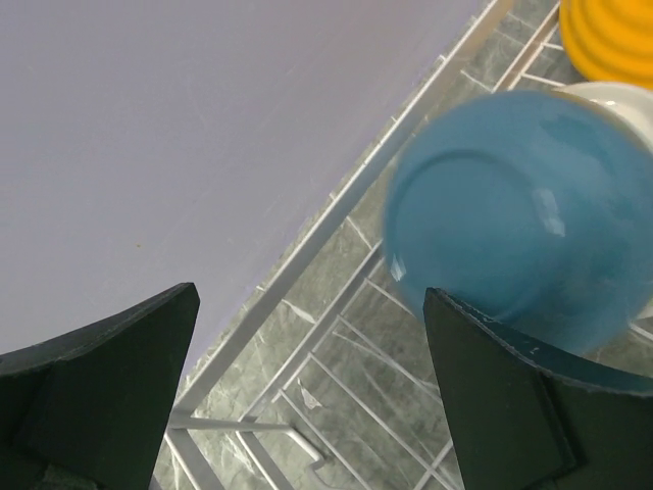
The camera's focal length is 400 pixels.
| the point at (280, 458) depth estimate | 9.8 in |
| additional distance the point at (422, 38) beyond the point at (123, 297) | 2.8 in |
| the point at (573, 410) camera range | 2.4 in |
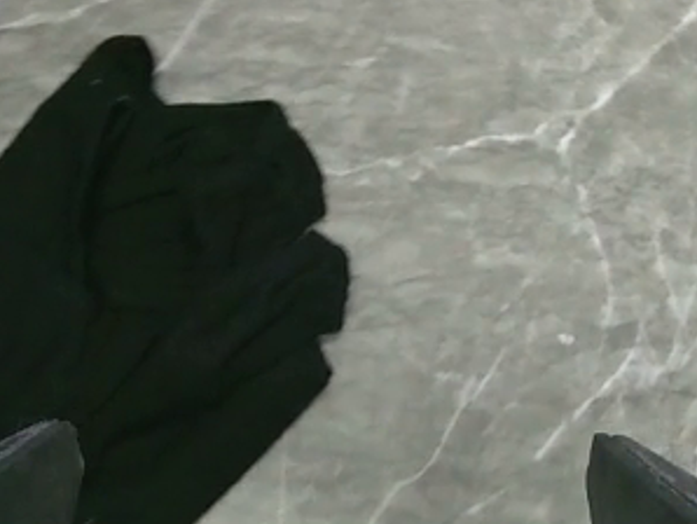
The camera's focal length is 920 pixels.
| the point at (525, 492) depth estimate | 16.9 in |
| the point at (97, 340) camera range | 16.3 in |
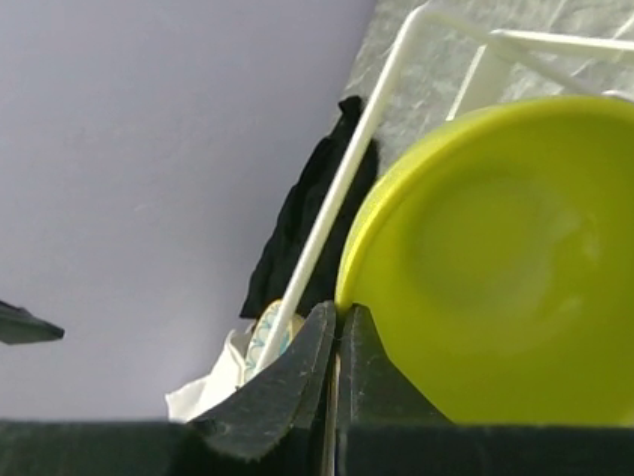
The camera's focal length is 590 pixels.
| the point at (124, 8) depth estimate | 25.5 in |
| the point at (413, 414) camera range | 3.1 in |
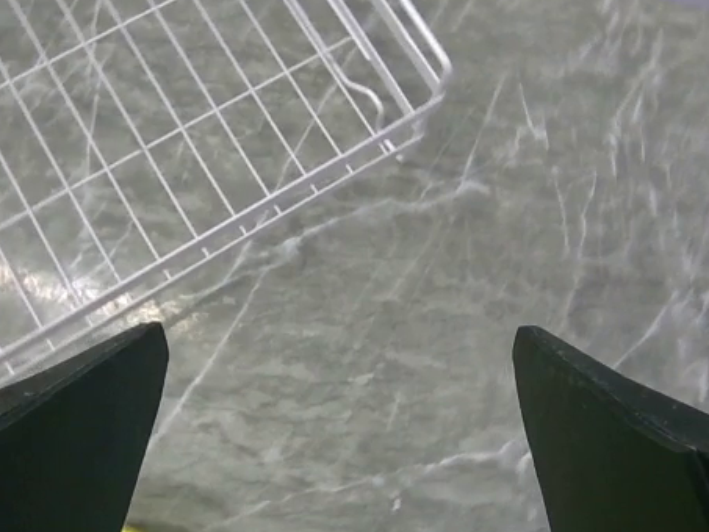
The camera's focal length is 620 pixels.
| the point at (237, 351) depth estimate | 16.3 in |
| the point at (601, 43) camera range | 19.0 in |
